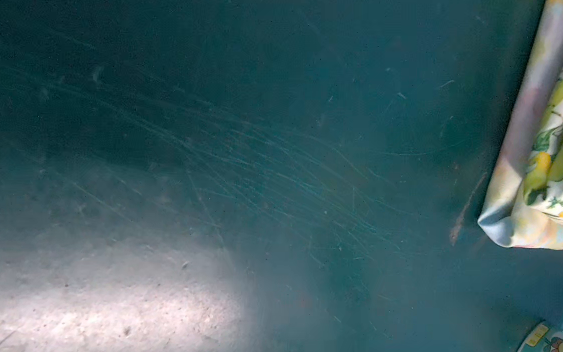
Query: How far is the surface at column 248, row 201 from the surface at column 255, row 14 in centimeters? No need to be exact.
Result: 7
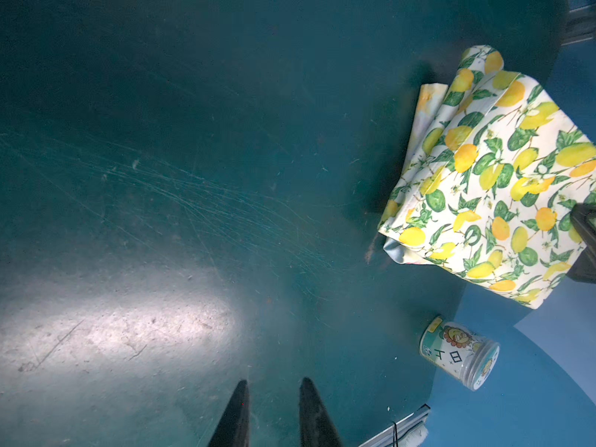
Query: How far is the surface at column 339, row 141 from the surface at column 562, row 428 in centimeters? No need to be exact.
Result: 63
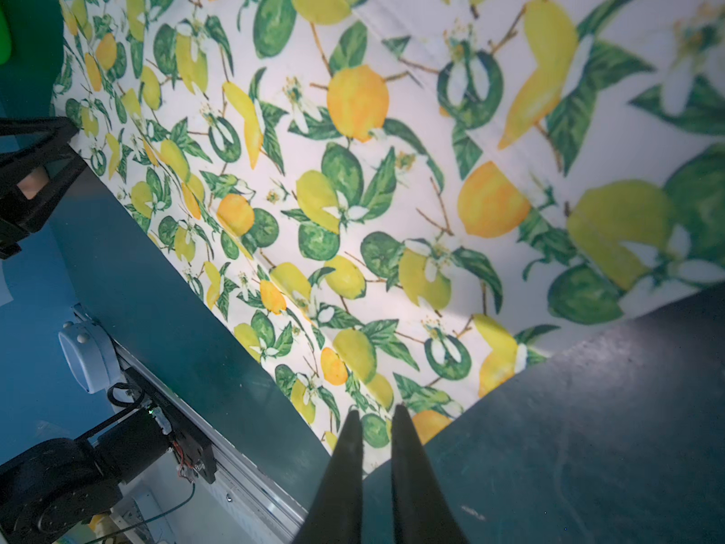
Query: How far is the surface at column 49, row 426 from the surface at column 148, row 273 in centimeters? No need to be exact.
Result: 55
